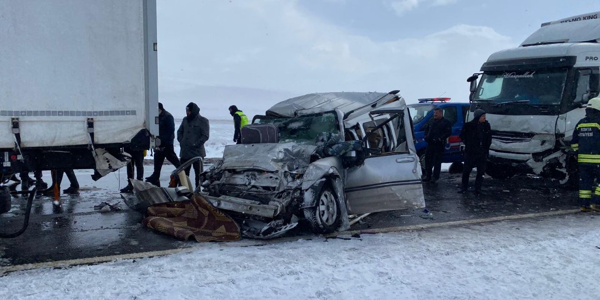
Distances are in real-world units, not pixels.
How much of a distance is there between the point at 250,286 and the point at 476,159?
673 centimetres

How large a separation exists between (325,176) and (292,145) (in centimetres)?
67

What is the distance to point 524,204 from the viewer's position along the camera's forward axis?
854 centimetres

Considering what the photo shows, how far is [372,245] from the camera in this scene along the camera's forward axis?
213 inches

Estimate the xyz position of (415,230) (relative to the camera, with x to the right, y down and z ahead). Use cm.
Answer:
(155, 108, 627)

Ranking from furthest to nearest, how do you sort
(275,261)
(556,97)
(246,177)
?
(556,97)
(246,177)
(275,261)

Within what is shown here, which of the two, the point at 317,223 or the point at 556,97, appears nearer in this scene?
the point at 317,223

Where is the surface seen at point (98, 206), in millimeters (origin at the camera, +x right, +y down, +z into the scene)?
(-3205, 899, 7453)

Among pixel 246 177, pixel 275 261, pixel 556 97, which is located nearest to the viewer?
pixel 275 261

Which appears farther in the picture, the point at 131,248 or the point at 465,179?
the point at 465,179

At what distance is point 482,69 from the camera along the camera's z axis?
1098cm

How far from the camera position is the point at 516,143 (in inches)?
386

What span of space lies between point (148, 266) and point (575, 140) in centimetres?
744

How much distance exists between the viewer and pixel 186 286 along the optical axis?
3955 mm

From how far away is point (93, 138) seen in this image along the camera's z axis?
5.53 m

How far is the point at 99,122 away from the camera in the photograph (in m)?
5.56

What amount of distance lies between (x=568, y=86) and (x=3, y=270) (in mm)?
9771

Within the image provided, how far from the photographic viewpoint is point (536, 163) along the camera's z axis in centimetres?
951

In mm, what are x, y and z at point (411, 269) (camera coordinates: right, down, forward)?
(1083, 1160, 4535)

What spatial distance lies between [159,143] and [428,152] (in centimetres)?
678

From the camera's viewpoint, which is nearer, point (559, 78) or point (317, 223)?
point (317, 223)

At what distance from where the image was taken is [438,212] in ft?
25.1

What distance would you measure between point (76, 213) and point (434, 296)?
558 cm
